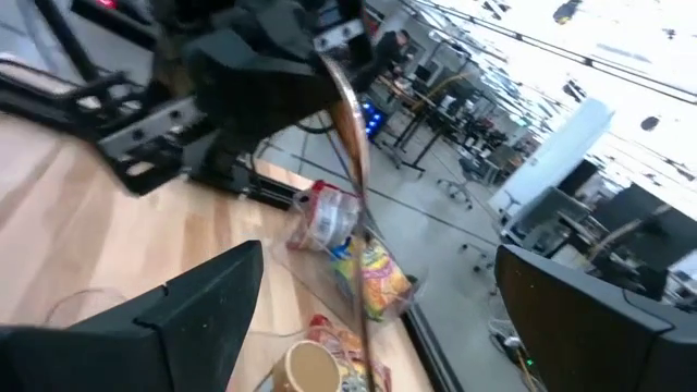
<question>Which way and how far, horizontally and vertically, to line the fingers up with the thin copper-coloured spoon at <352, 120>? Measure in centimeters. Round it.</question>
<answer>1 centimetre to the left, then 3 centimetres up</answer>
<question>Project the fingertip-to-thin copper-coloured spoon at <352, 120> vector onto the approach axis: how long is it? Measure in centimeters. Round it.</question>
<answer>5 centimetres</answer>
